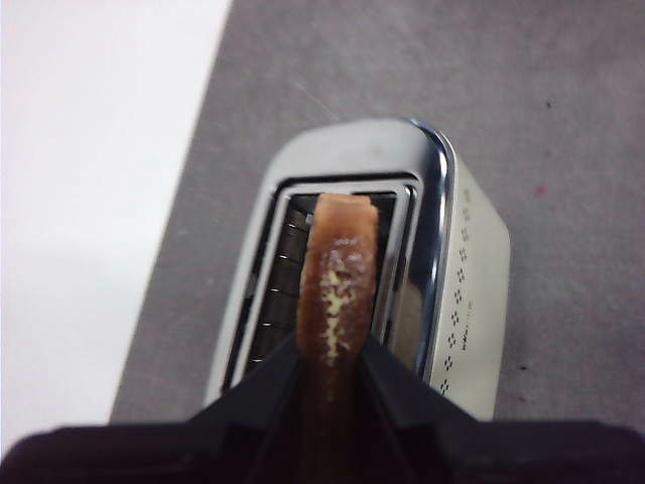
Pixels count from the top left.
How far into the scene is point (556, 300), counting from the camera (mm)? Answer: approx. 388 millimeters
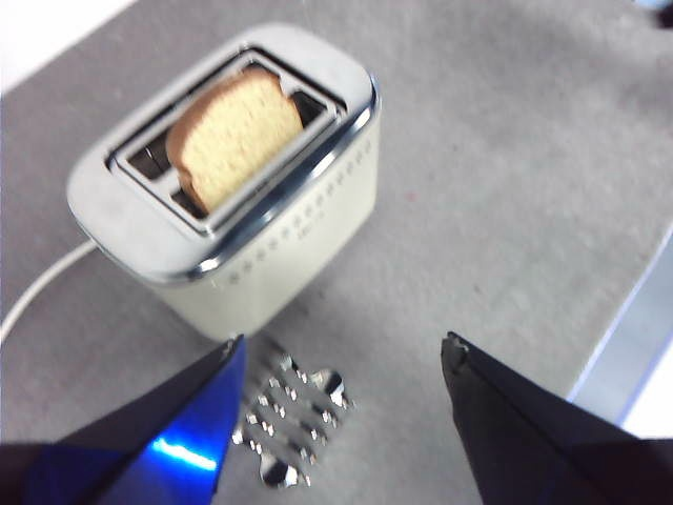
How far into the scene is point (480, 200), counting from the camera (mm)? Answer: approx. 560 millimeters
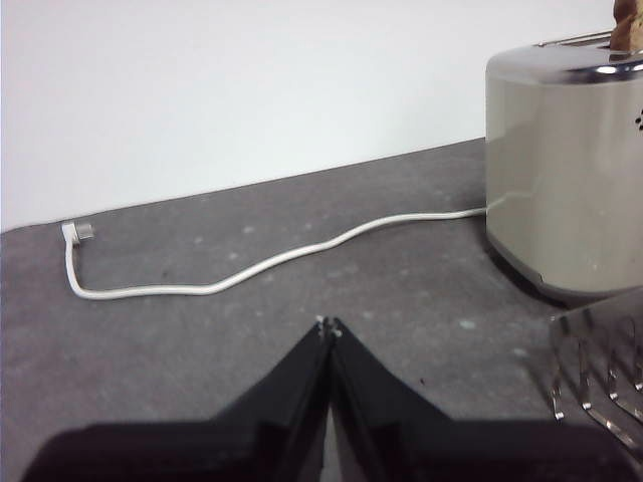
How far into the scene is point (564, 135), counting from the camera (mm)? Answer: approx. 293 millimeters
